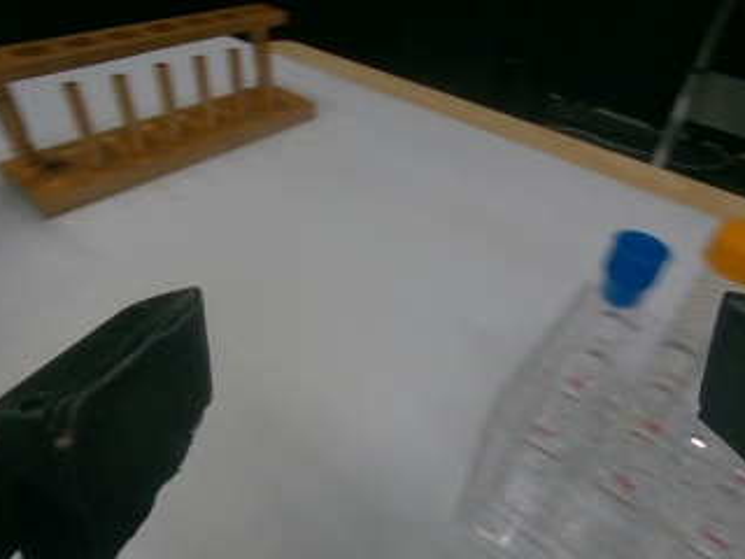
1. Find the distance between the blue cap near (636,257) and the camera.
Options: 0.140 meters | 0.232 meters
0.140 meters
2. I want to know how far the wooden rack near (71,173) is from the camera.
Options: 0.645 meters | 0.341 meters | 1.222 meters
0.341 meters
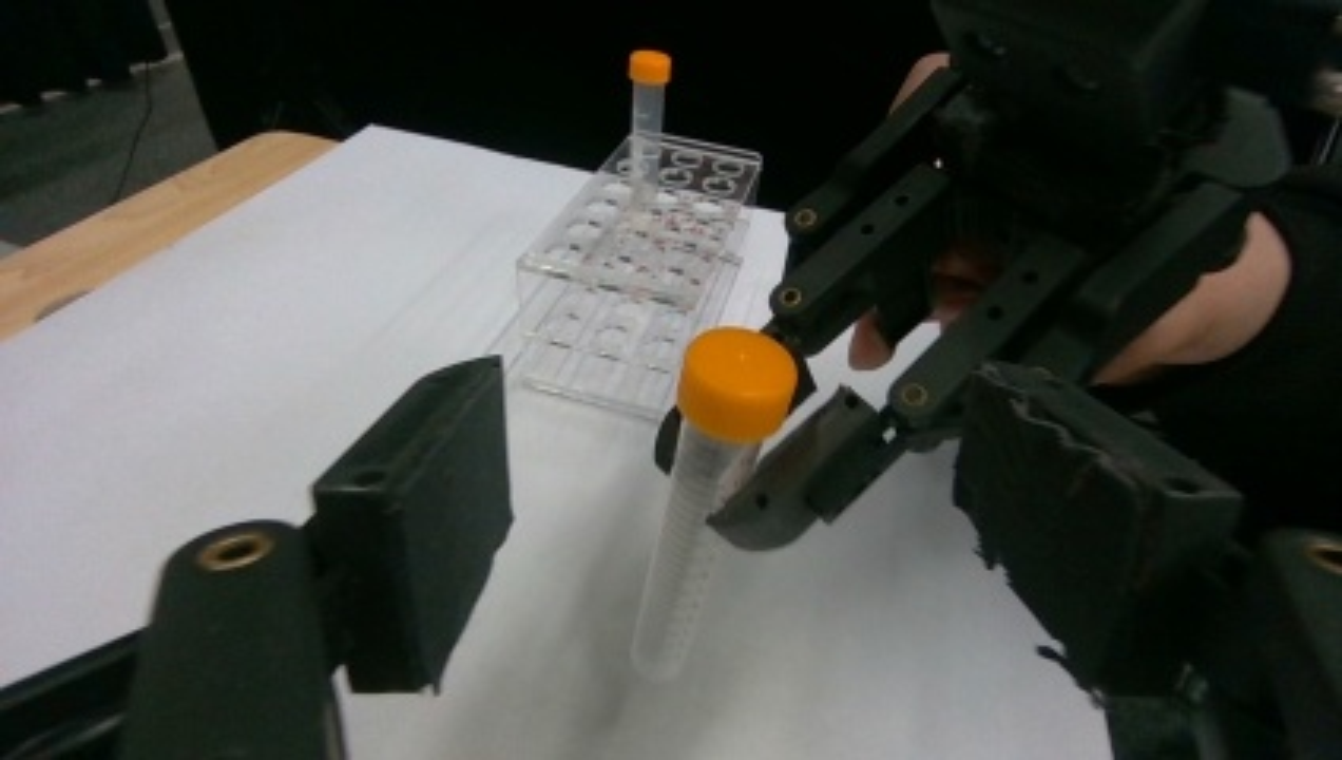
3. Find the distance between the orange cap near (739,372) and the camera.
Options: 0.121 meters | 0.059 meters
0.121 meters
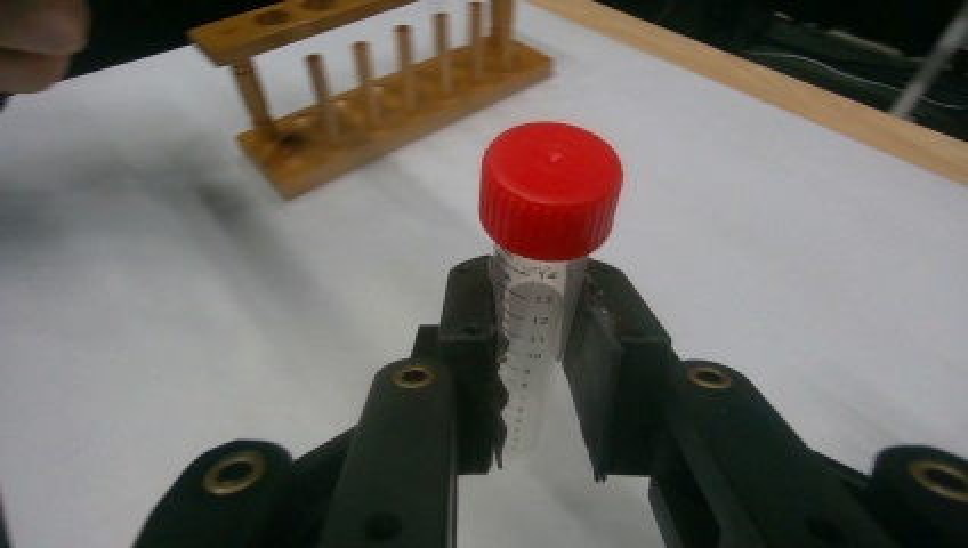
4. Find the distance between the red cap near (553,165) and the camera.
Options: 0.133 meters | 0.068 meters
0.068 meters
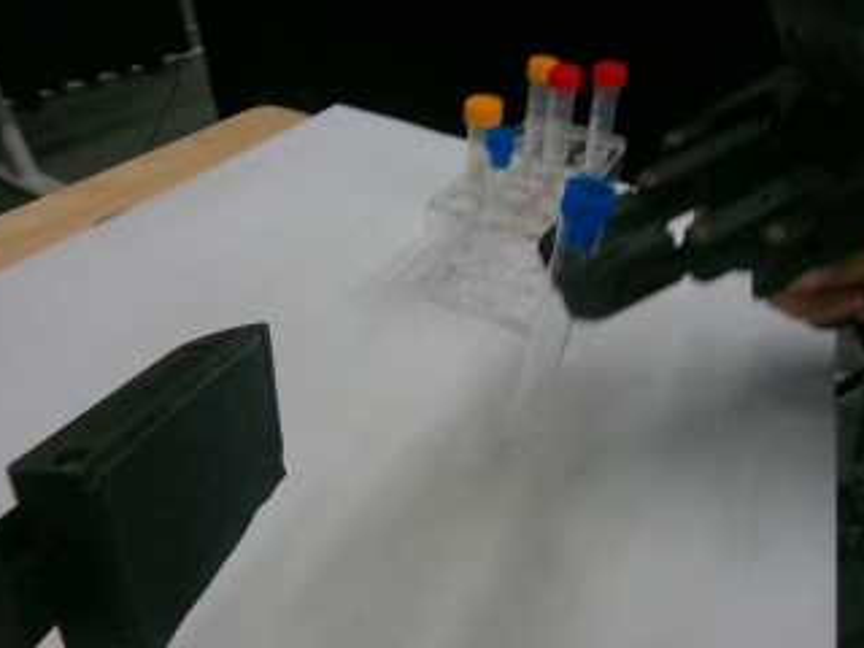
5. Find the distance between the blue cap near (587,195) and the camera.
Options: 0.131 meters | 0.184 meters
0.184 meters
